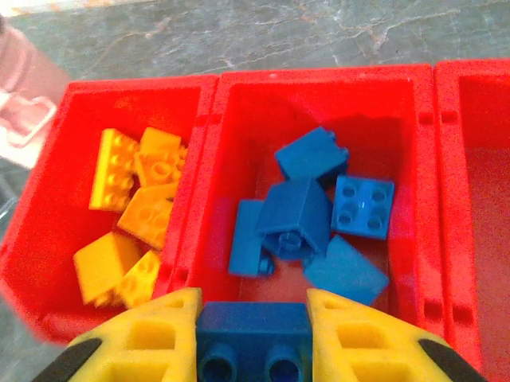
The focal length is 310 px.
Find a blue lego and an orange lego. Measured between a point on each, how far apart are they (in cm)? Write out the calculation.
Blue lego: pixel (362, 208), depth: about 17.9 cm
Orange lego: pixel (114, 182), depth: about 24.4 cm
Gap in the image plane: about 17.3 cm
Depth gap = 24.4 - 17.9 = 6.5 cm
Straight-line distance = sqrt(gap in the image plane^2 + depth gap^2) = sqrt(17.3^2 + 6.5^2) = 18.5 cm
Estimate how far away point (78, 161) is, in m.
0.23
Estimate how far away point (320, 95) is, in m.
0.18
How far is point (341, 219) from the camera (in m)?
0.18
